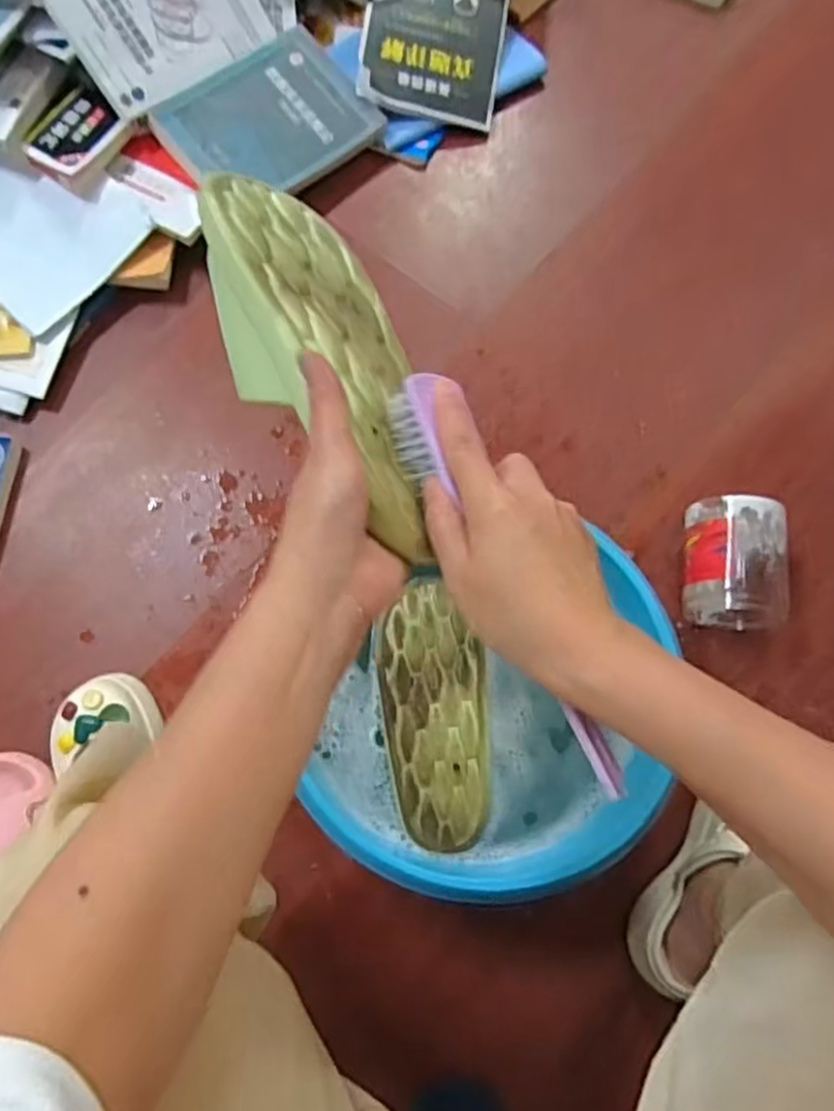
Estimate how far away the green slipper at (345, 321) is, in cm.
42.4
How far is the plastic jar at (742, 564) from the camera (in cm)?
76.5
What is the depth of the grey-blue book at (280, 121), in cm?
93.4
